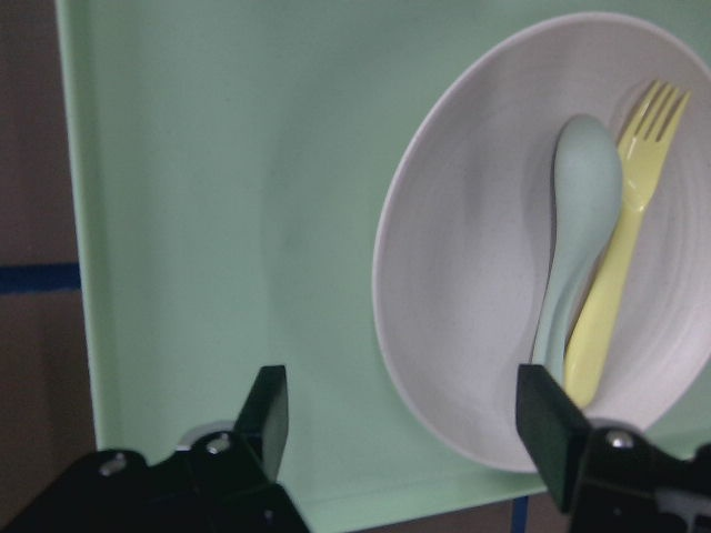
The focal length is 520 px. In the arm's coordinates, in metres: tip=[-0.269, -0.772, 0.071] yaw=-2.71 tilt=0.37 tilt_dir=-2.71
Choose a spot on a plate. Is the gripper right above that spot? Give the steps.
Plate: pixel (464, 235)
Where the gripper would land: (340, 329)
Offset right in the image ≈ 0.056 m
Offset up in the image ≈ 0.036 m
Image right, in the arm's axes = (cos(yaw), sin(yaw)) = (cos(-2.71), sin(-2.71)) = (-0.908, -0.418)
Image up, in the arm's axes = (-sin(yaw), cos(yaw)) = (0.418, -0.908)
Move = offset right × image right + offset up × image up = 0.056 × (-0.908, -0.418) + 0.036 × (0.418, -0.908) = (-0.036, -0.056) m
Goal = tip + move = (-0.269, -0.772) + (-0.036, -0.056) = (-0.305, -0.828) m
Length of the move = √((-0.036)² + (-0.056)²) = 0.067 m
Lined up (within 0.02 m)? 0.067 ≥ 0.02, so no
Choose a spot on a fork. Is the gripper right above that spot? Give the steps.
Fork: pixel (646, 141)
Where the gripper would land: (340, 329)
Offset right in the image ≈ 0.145 m
Offset up in the image ≈ 0.075 m
Image right, in the arm's axes = (cos(yaw), sin(yaw)) = (cos(-2.71), sin(-2.71)) = (-0.908, -0.418)
Image up, in the arm's axes = (-sin(yaw), cos(yaw)) = (0.418, -0.908)
Move = offset right × image right + offset up × image up = 0.145 × (-0.908, -0.418) + 0.075 × (0.418, -0.908) = (-0.100, -0.129) m
Goal = tip + move = (-0.269, -0.772) + (-0.100, -0.129) = (-0.369, -0.901) m
Length of the move = √((-0.100)² + (-0.129)²) = 0.163 m
Lined up (within 0.02 m)? 0.163 ≥ 0.02, so no
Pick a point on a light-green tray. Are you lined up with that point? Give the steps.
Light-green tray: pixel (240, 130)
Where the gripper would land: (340, 329)
Offset right in the image ≈ -0.037 m
Offset up in the image ≈ 0.081 m
Image right, in the arm's axes = (cos(yaw), sin(yaw)) = (cos(-2.71), sin(-2.71)) = (-0.908, -0.418)
Image up, in the arm's axes = (-sin(yaw), cos(yaw)) = (0.418, -0.908)
Move = offset right × image right + offset up × image up = -0.037 × (-0.908, -0.418) + 0.081 × (0.418, -0.908) = (0.067, -0.058) m
Goal = tip + move = (-0.269, -0.772) + (0.067, -0.058) = (-0.202, -0.830) m
Length of the move = √(0.067² + (-0.058)²) = 0.089 m
Lined up (within 0.02 m)? 0.089 ≥ 0.02, so no
